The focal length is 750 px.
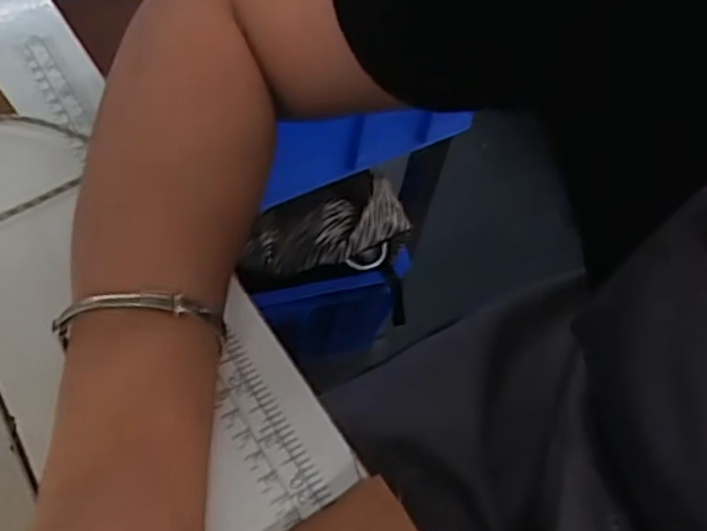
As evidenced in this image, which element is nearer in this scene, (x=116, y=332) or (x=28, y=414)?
(x=116, y=332)

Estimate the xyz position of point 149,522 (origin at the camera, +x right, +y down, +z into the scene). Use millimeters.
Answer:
(-62, 78, 220)

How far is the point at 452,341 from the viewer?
1.786 feet

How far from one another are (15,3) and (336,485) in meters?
0.337

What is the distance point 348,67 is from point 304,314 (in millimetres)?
583

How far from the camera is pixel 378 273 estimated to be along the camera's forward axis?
0.864 meters

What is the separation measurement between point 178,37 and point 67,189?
10.1 centimetres

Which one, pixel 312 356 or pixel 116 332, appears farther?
pixel 312 356

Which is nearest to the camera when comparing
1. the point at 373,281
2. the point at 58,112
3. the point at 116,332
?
the point at 116,332

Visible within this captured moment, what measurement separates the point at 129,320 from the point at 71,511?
6.7 cm

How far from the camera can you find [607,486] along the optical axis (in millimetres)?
423

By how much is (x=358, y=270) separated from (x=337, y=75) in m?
0.544

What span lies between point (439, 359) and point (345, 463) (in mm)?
253

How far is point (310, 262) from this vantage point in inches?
33.00

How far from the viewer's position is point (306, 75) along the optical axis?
1.031 ft

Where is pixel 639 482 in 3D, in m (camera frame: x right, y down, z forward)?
(0.160, 0.123, 0.437)

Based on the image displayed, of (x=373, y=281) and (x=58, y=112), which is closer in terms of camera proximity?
(x=58, y=112)

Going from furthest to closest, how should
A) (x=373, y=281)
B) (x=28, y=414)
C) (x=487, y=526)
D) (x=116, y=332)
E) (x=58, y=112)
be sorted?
(x=373, y=281), (x=487, y=526), (x=58, y=112), (x=28, y=414), (x=116, y=332)

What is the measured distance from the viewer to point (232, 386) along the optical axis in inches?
11.95

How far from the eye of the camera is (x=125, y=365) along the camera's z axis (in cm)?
24.6

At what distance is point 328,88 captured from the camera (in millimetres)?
323

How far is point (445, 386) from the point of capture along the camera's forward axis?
1.688ft

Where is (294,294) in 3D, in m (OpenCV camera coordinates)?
(-0.069, 0.033, 0.850)
